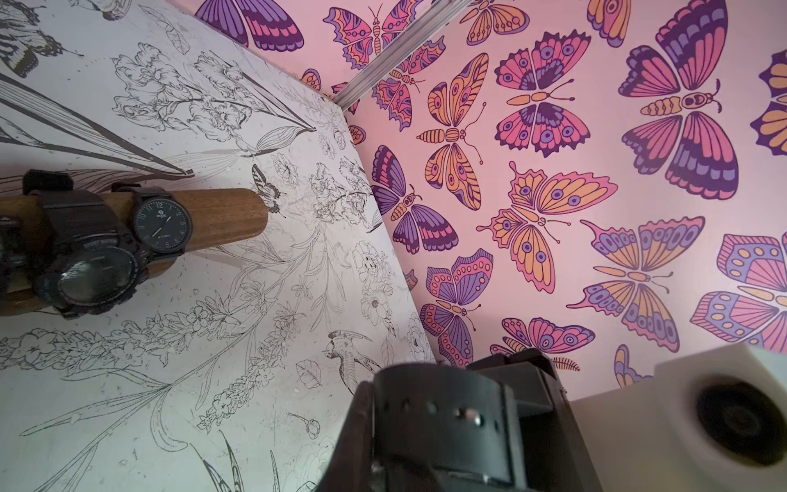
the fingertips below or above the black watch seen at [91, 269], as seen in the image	below
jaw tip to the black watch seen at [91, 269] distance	19.0 centimetres
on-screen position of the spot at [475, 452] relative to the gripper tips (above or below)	below
